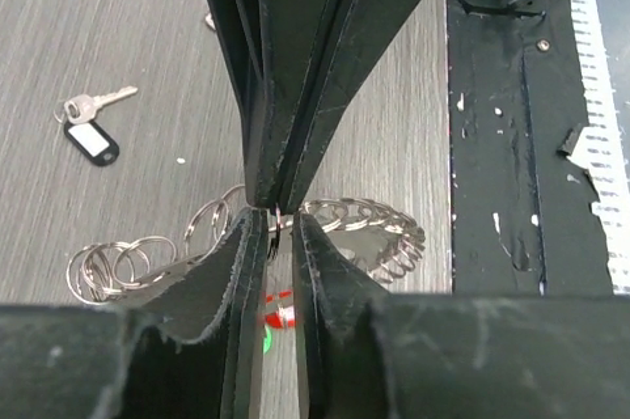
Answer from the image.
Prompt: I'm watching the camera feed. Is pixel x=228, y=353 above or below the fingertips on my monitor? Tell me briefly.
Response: In the image, pixel x=228, y=353 is below the fingertips.

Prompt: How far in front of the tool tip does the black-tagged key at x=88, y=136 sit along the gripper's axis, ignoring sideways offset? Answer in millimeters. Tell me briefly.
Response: Around 163 mm to go.

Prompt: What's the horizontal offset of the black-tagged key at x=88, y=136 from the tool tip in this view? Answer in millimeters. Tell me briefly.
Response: My estimate is 137 mm to the left.

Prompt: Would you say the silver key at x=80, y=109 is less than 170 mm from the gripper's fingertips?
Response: no

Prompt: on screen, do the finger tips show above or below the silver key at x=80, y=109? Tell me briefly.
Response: The finger tips appear below the silver key at x=80, y=109 in the picture.

